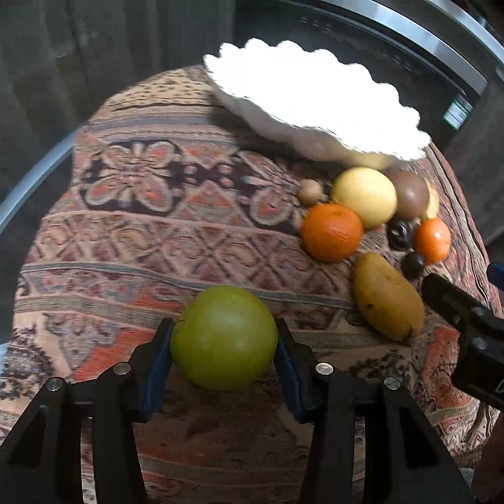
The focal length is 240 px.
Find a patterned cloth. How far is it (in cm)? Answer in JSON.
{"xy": [178, 202], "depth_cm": 19.2}
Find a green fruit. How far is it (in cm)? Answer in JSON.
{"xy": [224, 338], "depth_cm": 8.7}
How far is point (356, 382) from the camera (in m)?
0.068
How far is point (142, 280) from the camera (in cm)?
16.3
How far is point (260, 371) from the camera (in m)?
0.091
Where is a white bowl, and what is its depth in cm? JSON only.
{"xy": [310, 102], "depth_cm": 26.5}
